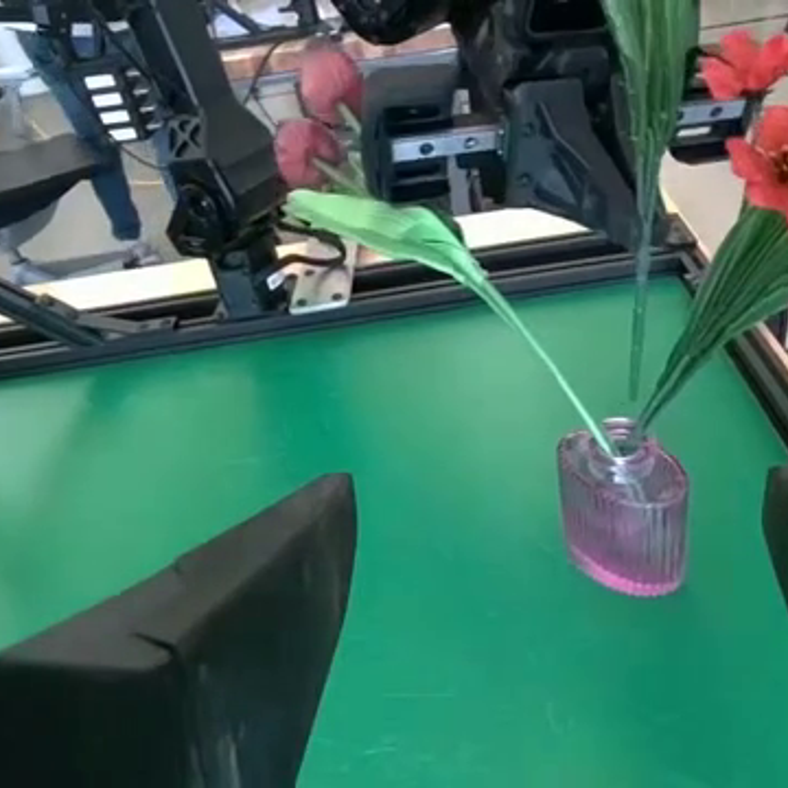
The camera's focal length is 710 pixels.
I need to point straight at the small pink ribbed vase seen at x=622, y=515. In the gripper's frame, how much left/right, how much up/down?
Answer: 5.1 centimetres to the right / 11.0 centimetres down
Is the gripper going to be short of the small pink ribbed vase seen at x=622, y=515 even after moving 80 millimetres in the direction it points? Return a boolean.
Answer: true
